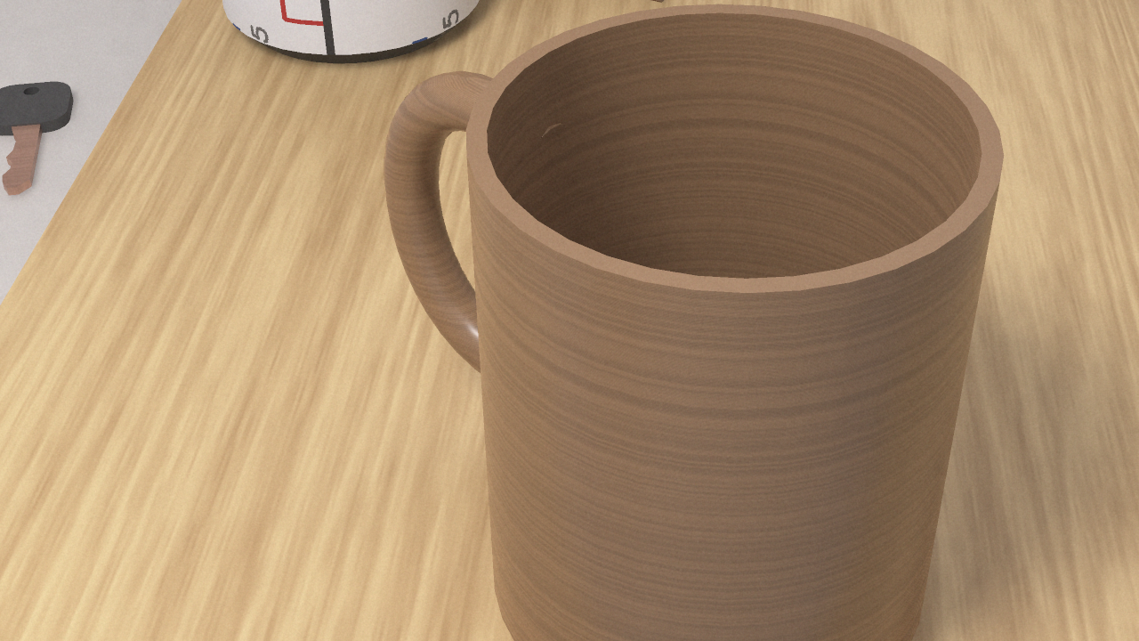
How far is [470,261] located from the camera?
360 millimetres

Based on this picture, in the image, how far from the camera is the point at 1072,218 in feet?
1.212

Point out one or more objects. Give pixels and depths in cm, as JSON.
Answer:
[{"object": "key", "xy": [28, 125], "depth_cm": 40.5}]

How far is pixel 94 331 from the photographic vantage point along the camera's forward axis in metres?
0.342

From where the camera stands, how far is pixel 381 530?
296 millimetres

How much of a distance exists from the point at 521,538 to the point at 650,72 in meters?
0.078

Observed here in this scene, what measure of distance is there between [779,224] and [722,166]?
0.049 feet

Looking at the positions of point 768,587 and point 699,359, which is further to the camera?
point 768,587

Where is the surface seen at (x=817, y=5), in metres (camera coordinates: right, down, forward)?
(0.069, -0.088, 0.451)

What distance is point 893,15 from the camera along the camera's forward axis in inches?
17.55

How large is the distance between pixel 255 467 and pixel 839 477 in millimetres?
129

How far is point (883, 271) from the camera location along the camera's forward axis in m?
0.205

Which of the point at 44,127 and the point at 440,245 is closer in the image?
the point at 440,245

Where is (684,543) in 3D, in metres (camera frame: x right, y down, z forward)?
(0.016, 0.032, 0.231)

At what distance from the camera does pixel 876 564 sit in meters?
0.243

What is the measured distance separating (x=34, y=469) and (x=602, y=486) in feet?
0.439

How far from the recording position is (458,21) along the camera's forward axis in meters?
0.433

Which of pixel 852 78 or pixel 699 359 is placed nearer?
pixel 699 359
